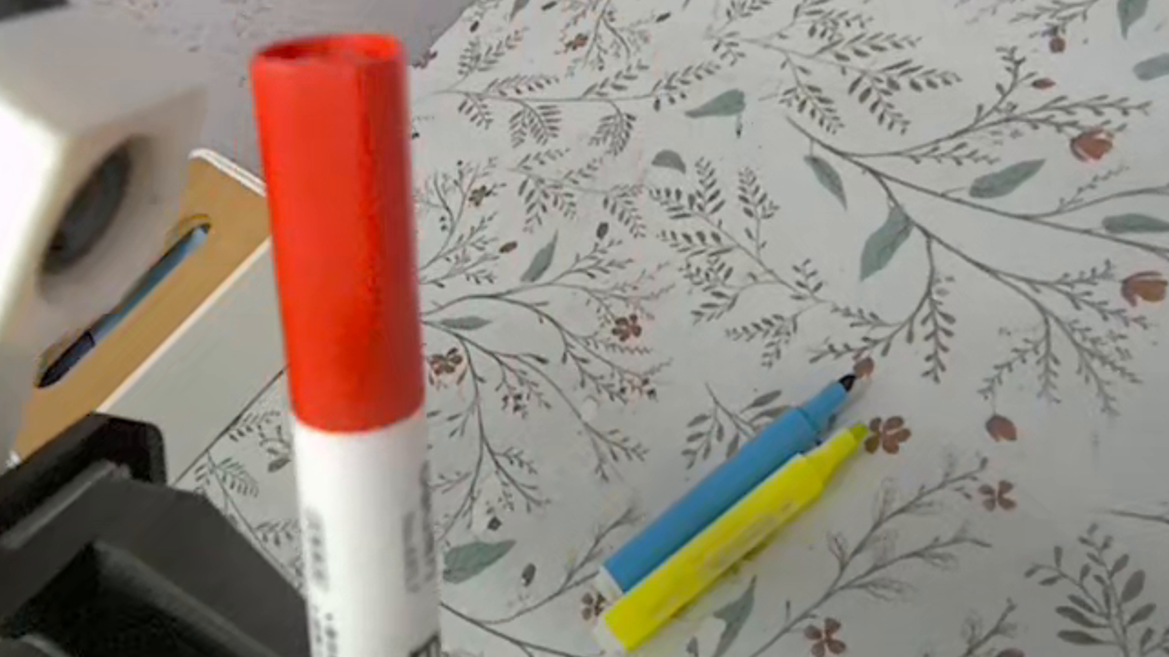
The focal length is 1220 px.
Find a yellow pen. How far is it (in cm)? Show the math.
Position in the image: (792, 486)
Opposite edges: (615, 634), (860, 430)
Size in pixels = √((860 − 615)² + (634 − 430)²) = 319 px
True size ≈ 11.4 cm
Distance = focal length × true size / size in pixels = 1220 × 11.4 / 319 = 43.6 cm
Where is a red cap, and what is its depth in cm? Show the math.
Position in the image: (331, 90)
Opposite edges: (325, 36), (371, 429)
Size in pixels = √((371 − 325)² + (429 − 36)²) = 396 px
True size ≈ 3.9 cm
Distance = focal length × true size / size in pixels = 1220 × 3.9 / 396 = 12.0 cm
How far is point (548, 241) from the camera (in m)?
0.605
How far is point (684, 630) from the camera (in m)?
0.440
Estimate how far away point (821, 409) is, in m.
0.462
